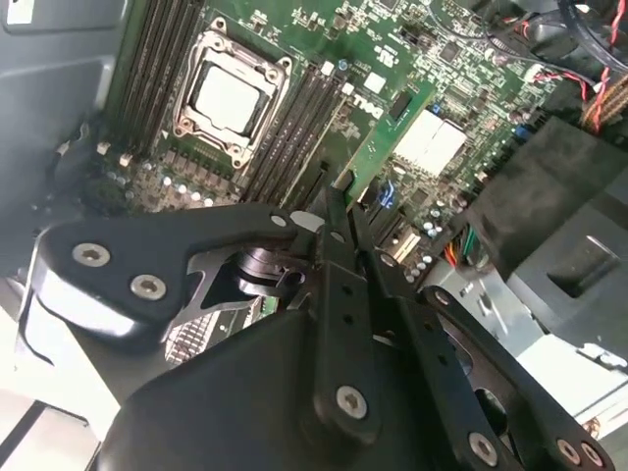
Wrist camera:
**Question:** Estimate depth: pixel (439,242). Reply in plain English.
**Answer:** From the viewpoint of this photo, pixel (439,242) is 34.8 cm away.

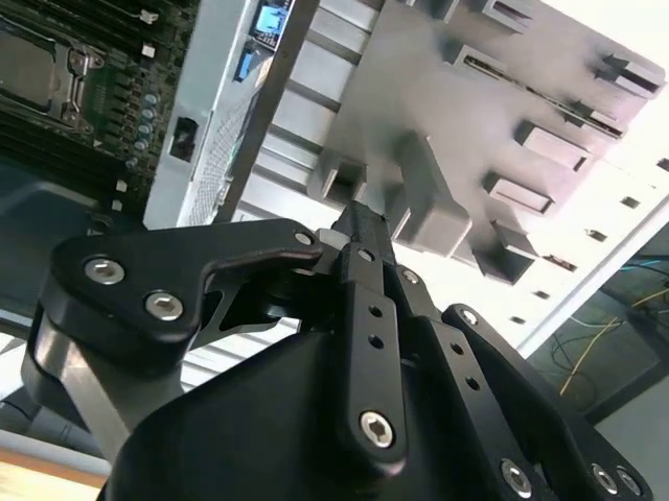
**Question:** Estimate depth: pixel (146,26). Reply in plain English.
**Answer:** From the viewpoint of this photo, pixel (146,26) is 28.9 cm away.

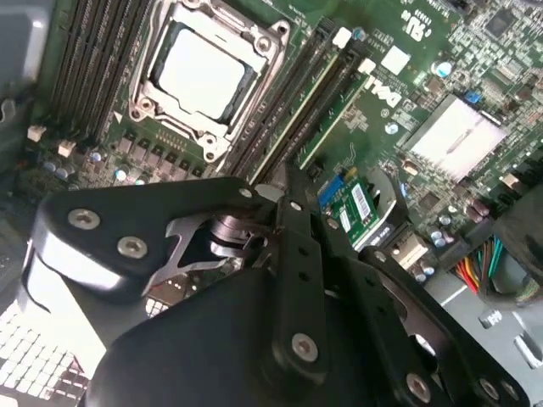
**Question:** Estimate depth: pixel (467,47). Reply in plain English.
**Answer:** From the viewpoint of this photo, pixel (467,47) is 19.5 cm away.

